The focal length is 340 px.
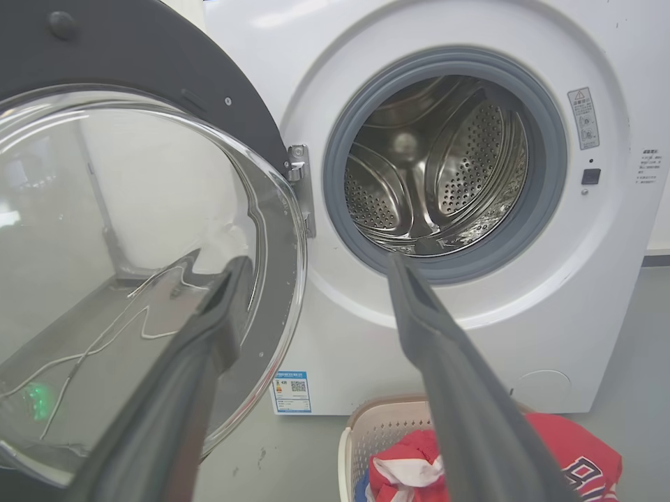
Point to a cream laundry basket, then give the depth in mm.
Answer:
(379, 425), 564 mm

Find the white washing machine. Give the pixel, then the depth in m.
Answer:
(504, 335), 0.567 m

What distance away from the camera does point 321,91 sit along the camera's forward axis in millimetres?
451

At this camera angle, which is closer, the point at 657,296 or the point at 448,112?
the point at 448,112

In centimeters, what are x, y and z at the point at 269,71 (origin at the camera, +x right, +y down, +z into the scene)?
(-8.3, -22.8, 42.3)

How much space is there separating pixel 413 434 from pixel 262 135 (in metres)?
0.494

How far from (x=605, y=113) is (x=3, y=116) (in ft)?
2.010

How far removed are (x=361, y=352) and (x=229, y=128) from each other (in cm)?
42.7

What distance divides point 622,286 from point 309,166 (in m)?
0.514

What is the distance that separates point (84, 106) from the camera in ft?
0.719

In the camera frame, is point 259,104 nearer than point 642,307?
Yes

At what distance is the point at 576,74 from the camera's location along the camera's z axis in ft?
1.361

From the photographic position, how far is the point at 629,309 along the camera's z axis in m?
0.945

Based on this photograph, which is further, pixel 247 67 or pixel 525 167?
pixel 525 167

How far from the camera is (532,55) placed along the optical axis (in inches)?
16.12

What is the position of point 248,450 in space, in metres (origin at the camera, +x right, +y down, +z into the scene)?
(-0.167, 0.382, 0.658)

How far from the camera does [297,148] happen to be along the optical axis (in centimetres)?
47.8

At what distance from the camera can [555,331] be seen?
0.559 m

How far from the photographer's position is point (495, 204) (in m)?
0.541
